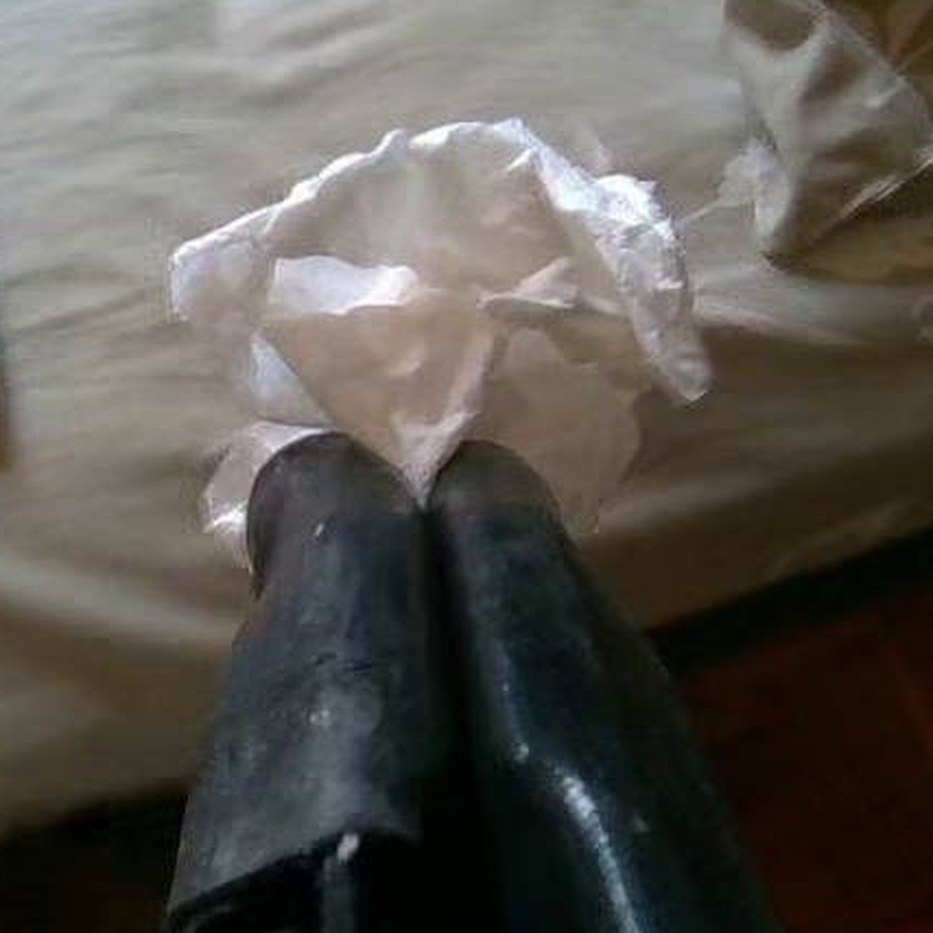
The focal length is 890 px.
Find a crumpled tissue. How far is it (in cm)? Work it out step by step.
Location: (457, 311)
Opposite edges: (227, 341), (692, 321)
Apparent size = √((692 - 227)² + (341 - 321)²) = 465 px
Real size ≈ 5.3 cm
Depth = focal length · real size / apparent size = 890 · 5.3 / 465 = 10.1 cm
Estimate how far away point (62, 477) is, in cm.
24.3
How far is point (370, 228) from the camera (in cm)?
10.1
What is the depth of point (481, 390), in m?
0.096
